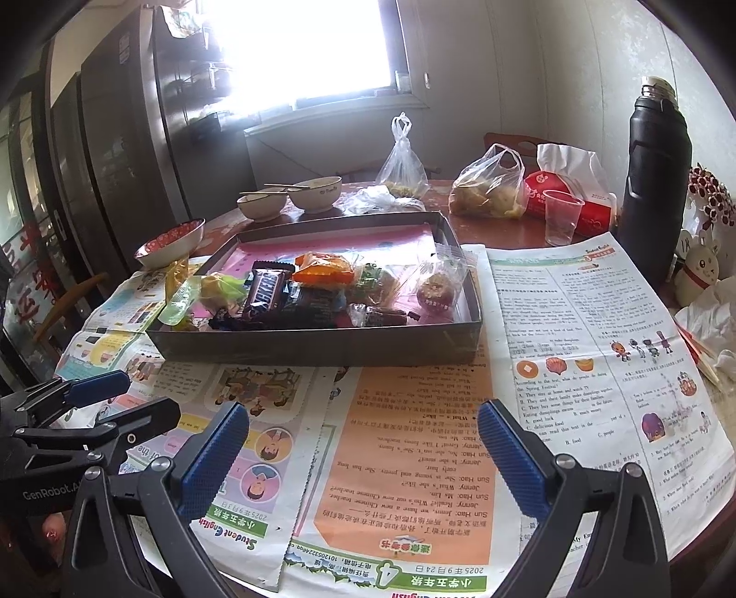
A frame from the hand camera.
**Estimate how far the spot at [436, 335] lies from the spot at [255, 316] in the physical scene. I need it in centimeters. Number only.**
13.5

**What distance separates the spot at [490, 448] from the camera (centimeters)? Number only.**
9.5

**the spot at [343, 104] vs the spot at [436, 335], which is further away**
spot at [343, 104]

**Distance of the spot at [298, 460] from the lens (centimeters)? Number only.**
15.8

